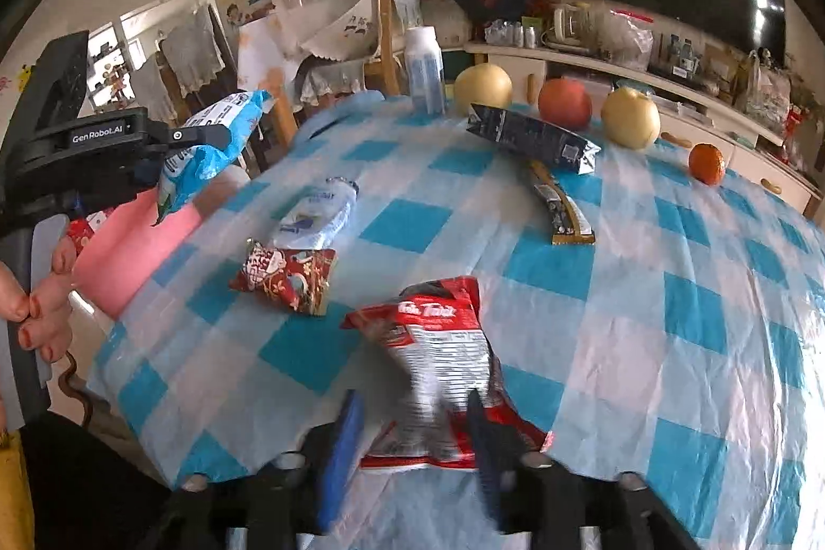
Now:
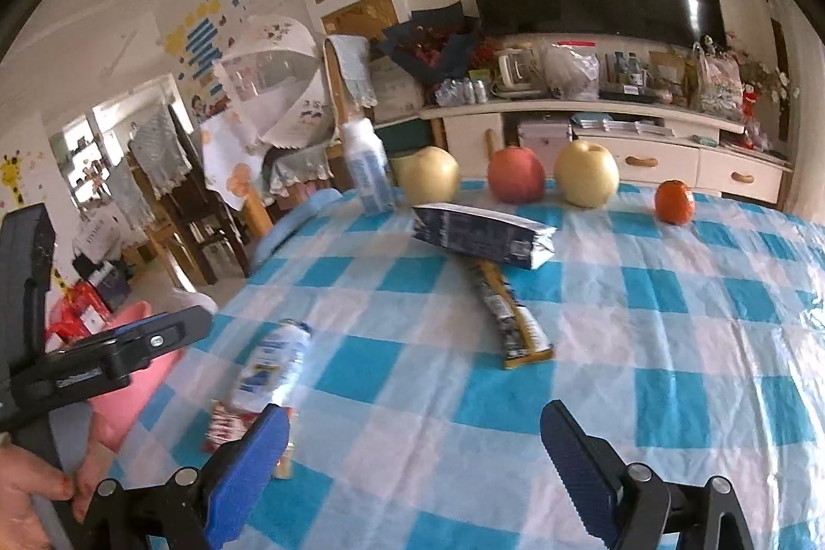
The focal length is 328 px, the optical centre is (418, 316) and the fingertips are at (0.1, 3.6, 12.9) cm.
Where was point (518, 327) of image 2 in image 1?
[565, 209]
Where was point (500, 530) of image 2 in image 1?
[546, 378]
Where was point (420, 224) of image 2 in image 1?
[476, 119]
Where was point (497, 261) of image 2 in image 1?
[547, 161]
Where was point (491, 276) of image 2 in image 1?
[540, 171]
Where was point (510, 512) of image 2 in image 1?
[556, 363]
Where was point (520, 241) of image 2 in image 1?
[572, 147]
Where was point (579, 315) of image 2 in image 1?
[616, 220]
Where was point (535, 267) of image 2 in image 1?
[581, 173]
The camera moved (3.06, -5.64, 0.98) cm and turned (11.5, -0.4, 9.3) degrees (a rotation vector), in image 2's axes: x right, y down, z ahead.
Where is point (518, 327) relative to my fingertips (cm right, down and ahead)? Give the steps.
In image 1: (565, 209)
Lens distortion: too large to triangulate
Estimated depth ≈ 21.3 cm
Right of the camera ≈ 6.7 cm
Down from the camera ≈ 0.7 cm
Offset = (right, down, depth) − fingertips = (6.7, 0.7, 21.3) − (0.1, 3.6, 12.9) = (6.6, -2.9, 8.4) cm
Between the fingers? no
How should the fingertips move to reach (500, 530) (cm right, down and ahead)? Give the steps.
In image 1: (546, 378)
Lens distortion: too large to triangulate
Estimated depth ≈ 13.5 cm
Right of the camera ≈ 4.1 cm
Down from the camera ≈ 10.6 cm
Offset = (right, down, depth) − fingertips = (4.1, 10.6, 13.5) − (0.1, 3.6, 12.9) = (4.0, 7.0, 0.6) cm
Between the fingers? no
